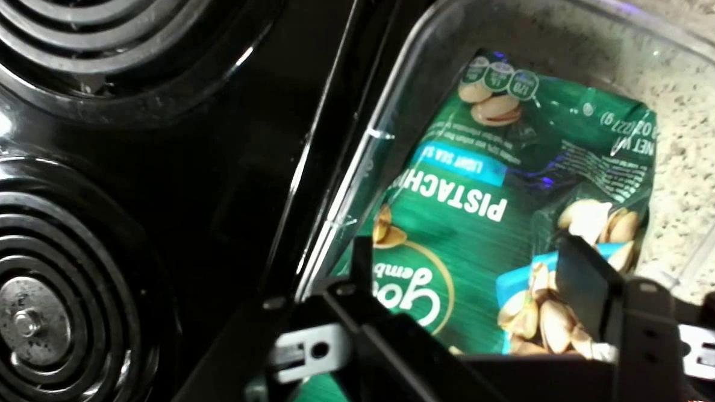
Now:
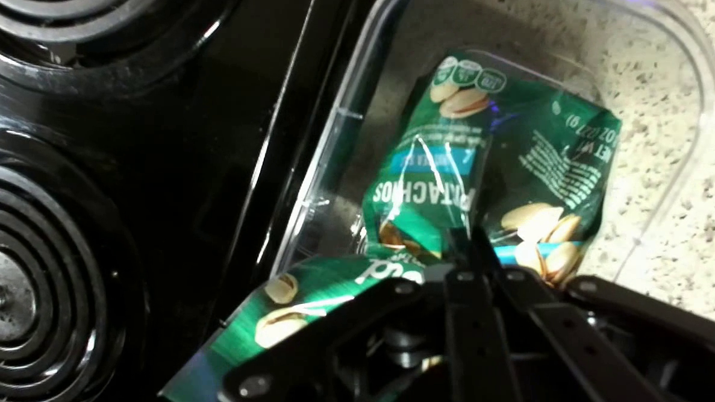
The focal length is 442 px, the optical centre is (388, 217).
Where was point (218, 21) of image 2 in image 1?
[250, 48]
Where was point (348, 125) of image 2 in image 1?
[381, 147]
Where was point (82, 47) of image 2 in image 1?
[112, 77]
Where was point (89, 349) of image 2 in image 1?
[124, 373]
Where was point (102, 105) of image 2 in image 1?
[133, 134]
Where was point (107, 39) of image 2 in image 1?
[138, 70]
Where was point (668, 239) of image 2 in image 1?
[706, 263]
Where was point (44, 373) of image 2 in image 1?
[82, 395]
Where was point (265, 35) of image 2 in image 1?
[297, 64]
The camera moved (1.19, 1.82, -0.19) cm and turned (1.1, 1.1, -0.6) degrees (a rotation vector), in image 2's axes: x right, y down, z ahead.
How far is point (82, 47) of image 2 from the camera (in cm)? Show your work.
Match in image 1: (112, 77)
Lens distortion: small
Corrected for the turn = (112, 77) rotated by (-1.1, -1.1, 0.6) degrees = (103, 82)
Disparity in y = 82 - 47 = 35 px
Pixels from centre = 82 - 217 = -135 px
Depth = (focal length * move down - pixels from centre * move ahead) / disparity = (442 * 1.82 - (-135) * (-0.19)) / 35 = (804.44 - 25.65) / 35 = 778.79 / 35 = 22.3 cm
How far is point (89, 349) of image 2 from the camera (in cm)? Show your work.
Match in image 1: (124, 373)
Lens distortion: small
Corrected for the turn = (124, 373) rotated by (-1.1, -1.1, 0.6) degrees = (109, 382)
Disparity in y = 382 - 349 = 33 px
Pixels from centre = 382 - 217 = 165 px
Depth = (focal length * move down - pixels from centre * move ahead) / disparity = (442 * 1.82 - 165 * (-0.19)) / 33 = (804.44 - (-31.35)) / 33 = 835.79 / 33 = 25.3 cm
